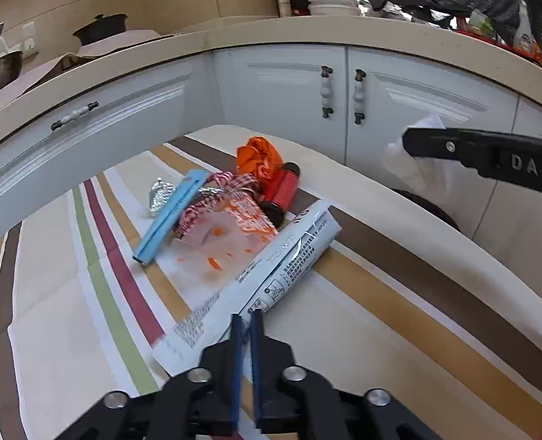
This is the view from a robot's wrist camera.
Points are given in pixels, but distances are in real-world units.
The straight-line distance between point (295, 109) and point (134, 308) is 589 mm.
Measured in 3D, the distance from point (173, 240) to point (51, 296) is 118 mm.
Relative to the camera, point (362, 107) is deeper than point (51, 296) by 339 mm.
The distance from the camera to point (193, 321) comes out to 119 mm.
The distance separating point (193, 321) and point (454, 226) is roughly 518 mm.
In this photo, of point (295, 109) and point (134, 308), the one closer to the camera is point (134, 308).
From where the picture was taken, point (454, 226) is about 444 mm away.
